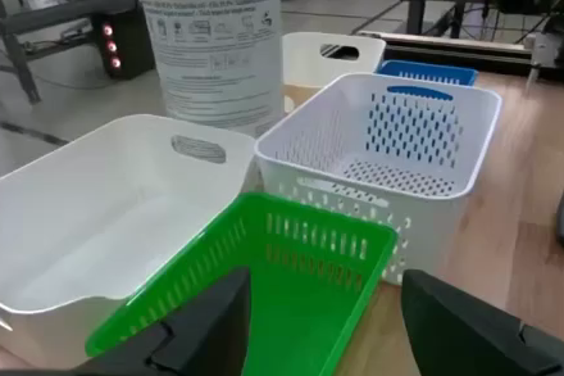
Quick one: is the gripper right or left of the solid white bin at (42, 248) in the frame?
right

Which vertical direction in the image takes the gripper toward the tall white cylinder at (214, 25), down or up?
up

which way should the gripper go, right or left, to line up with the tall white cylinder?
left

